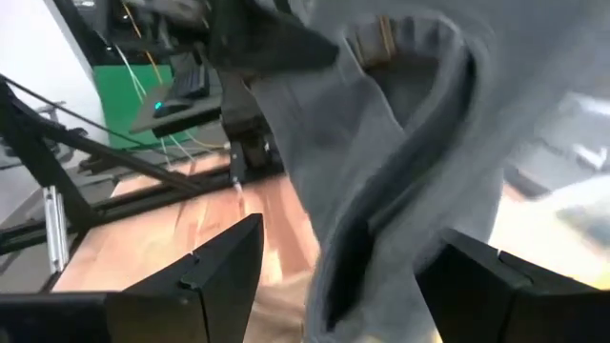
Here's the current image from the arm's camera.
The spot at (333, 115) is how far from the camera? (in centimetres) About 18.5 cm
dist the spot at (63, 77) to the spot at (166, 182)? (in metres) About 2.966 m
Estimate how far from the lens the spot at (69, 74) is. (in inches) About 107.6 in
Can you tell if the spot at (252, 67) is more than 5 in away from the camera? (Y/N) Y
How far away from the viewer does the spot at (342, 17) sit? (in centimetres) About 16.9 cm
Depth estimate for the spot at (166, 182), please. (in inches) About 23.8 in
